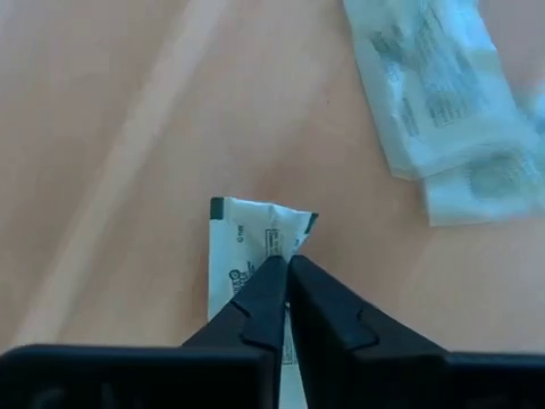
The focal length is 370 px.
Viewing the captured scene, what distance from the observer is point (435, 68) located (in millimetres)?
104

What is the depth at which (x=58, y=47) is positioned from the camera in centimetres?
10.1

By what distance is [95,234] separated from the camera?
4.21 inches

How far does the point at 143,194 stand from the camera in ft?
0.349

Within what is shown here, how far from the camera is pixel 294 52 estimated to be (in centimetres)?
10.5

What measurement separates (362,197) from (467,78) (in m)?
0.042

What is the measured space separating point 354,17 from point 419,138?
0.123 feet

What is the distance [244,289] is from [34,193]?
7.3 centimetres

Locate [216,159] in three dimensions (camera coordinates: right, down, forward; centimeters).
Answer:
(-1.7, -1.3, 10.6)

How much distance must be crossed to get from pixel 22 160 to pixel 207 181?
56 mm

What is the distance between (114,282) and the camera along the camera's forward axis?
0.356 ft

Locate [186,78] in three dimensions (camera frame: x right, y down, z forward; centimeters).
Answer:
(-2.5, -3.6, 10.4)

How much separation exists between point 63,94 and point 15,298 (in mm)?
65

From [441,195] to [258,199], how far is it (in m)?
0.052

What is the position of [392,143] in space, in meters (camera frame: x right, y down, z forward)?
(0.033, -0.017, 0.107)

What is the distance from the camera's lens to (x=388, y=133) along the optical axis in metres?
0.106

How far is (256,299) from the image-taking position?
0.248 ft

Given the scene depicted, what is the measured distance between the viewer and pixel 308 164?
0.108m
